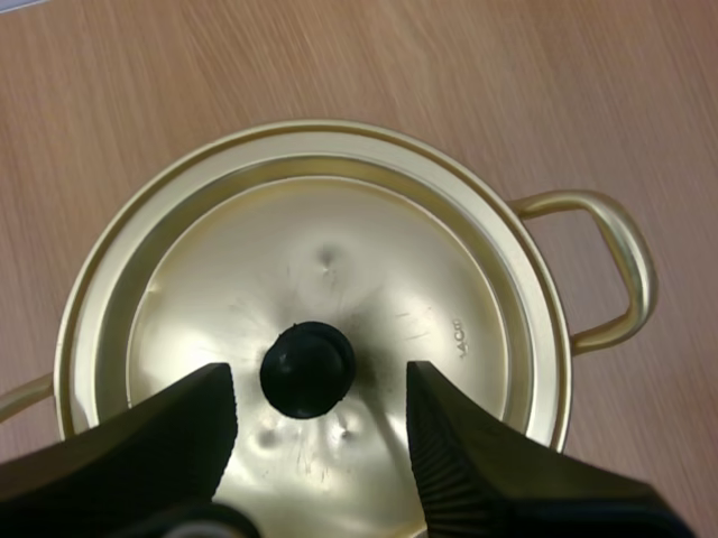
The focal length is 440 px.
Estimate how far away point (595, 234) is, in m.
0.22
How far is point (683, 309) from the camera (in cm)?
21.8
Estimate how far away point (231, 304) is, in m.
0.15
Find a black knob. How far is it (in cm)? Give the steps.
Location: (307, 369)
Opposite edges: (277, 339), (339, 401)
Size in pixels = √((339 − 277)² + (401 − 339)²) = 88 px
Actual size ≈ 2.4 cm
Distance = focal length × actual size ÷ size in pixels = 440 × 2.4 ÷ 88 = 12.0 cm
